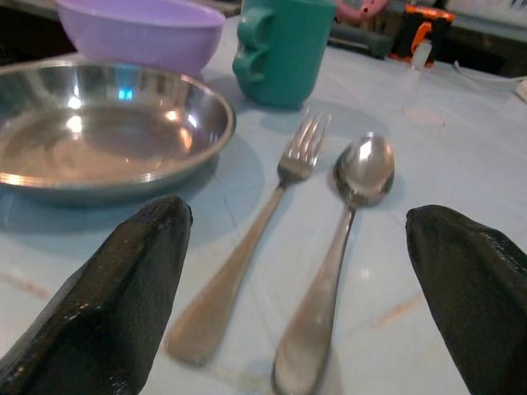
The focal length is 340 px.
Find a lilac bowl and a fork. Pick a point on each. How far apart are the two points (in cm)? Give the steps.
Lilac bowl: at (149, 33), depth ≈ 25.1 cm
Fork: at (196, 333), depth ≈ 13.1 cm
Gap in the image plane ≈ 18.5 cm
Depth gap = 25.1 − 13.1 = 12.0 cm
Distance = √(gap in the image plane² + depth gap²) = √(18.5² + 12.0²) = 22.1 cm
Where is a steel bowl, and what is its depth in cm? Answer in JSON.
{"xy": [95, 132], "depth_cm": 23.3}
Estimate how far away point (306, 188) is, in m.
0.223
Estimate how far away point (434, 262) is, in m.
0.087
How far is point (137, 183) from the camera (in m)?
0.170
